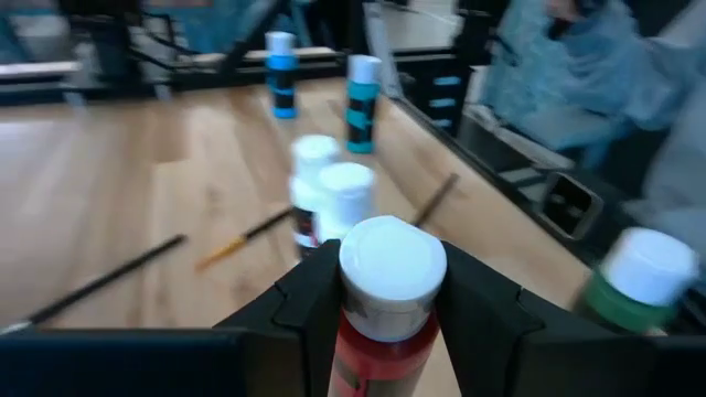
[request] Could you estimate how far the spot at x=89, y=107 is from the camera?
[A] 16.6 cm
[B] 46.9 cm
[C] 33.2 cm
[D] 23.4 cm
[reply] [B]
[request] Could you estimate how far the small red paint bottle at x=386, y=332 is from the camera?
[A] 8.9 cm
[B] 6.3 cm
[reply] [A]
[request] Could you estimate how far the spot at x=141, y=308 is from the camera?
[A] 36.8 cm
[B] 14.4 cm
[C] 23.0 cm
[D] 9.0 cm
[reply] [C]
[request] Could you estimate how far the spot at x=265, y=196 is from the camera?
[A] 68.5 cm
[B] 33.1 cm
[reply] [B]
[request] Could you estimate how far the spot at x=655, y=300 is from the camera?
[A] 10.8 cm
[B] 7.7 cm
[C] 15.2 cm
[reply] [C]
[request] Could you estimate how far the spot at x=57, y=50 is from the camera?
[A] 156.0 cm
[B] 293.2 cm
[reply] [A]
